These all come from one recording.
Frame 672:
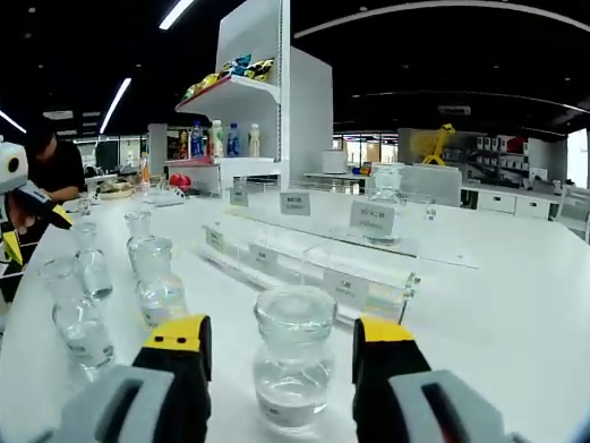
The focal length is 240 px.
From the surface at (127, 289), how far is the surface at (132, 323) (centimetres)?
About 8.0 cm.

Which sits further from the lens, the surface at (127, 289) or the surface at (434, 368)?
The surface at (127, 289).

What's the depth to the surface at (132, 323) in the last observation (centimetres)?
About 18.9 cm.

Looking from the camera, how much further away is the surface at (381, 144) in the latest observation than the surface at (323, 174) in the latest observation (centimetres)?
About 208.1 cm.

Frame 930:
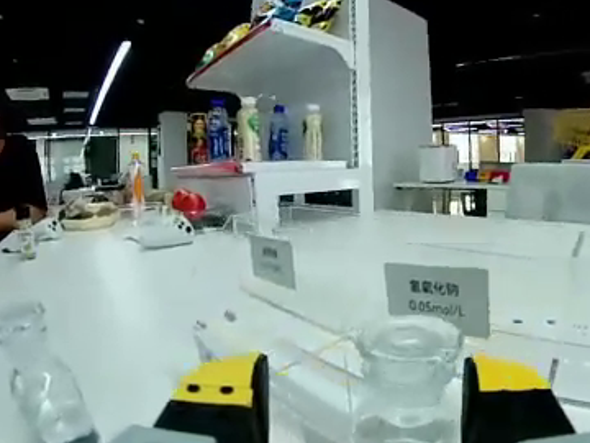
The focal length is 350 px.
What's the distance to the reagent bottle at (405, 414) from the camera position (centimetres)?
About 11.2 cm.

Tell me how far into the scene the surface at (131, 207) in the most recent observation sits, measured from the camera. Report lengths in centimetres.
About 111.6 cm.

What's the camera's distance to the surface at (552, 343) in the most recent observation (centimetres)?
About 9.7 cm.

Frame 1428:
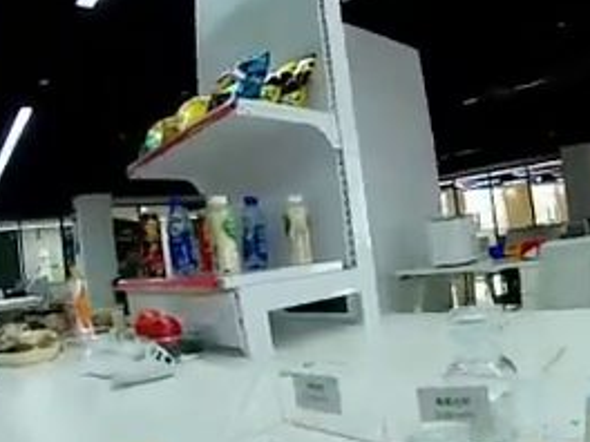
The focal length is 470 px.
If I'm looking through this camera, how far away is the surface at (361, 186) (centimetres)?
About 118.8 cm.

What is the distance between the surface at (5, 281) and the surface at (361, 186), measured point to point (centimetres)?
About 639.8 cm.

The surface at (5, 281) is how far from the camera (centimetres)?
About 580.2 cm.

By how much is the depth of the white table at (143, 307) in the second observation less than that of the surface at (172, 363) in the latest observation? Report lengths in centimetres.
45.3 cm.

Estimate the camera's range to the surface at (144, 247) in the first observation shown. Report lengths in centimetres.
About 16.6 cm.

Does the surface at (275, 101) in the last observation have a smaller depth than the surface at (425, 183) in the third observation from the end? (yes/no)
No.

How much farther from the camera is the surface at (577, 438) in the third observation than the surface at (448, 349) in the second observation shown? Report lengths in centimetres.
8.6 cm.

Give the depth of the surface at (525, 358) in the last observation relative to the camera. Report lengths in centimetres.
About 62.2 cm.

